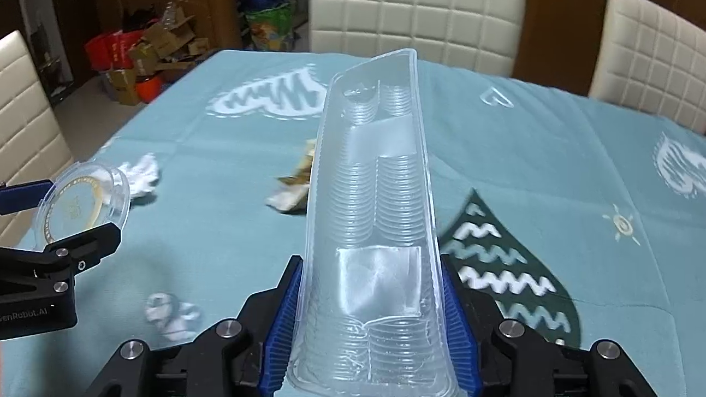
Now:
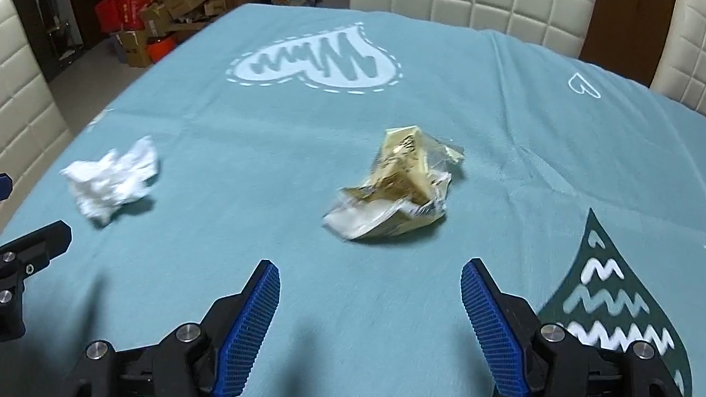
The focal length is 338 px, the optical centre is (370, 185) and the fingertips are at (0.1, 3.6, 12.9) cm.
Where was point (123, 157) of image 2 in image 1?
[133, 167]
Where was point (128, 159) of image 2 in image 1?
[137, 169]
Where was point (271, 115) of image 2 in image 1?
[239, 138]
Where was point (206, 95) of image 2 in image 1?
[191, 126]
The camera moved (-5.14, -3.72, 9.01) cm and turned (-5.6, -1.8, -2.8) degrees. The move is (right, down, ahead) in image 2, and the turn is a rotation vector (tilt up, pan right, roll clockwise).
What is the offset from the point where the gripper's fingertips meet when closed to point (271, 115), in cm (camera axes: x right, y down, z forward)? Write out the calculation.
In image 1: (239, 138)
Lens distortion: too large to triangulate
Depth by eye ≈ 25.3 cm
Right of the camera ≈ -7.8 cm
Down from the camera ≈ -5.5 cm
Offset = (right, down, depth) − fingertips = (-7.8, -5.5, 25.3) − (0.1, 3.6, 12.9) = (-7.9, -9.1, 12.4) cm
Between the fingers? no
